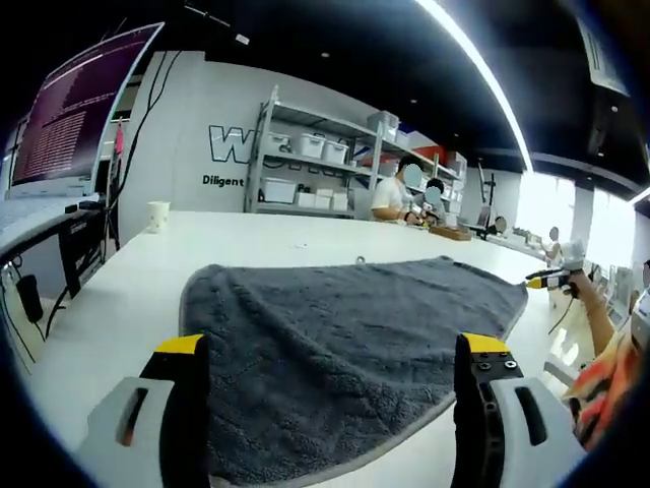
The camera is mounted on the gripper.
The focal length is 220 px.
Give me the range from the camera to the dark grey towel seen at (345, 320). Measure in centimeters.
Approx. 24.3 centimeters.
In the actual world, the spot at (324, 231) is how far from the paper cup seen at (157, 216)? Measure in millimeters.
Approx. 591 millimeters.
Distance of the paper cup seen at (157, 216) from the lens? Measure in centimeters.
Approx. 44.6 centimeters.
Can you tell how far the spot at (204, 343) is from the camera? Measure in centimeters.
Approx. 9.2 centimeters.
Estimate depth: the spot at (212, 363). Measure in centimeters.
Approx. 13.8 centimeters.
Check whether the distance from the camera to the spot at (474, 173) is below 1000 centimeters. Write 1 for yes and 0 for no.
1
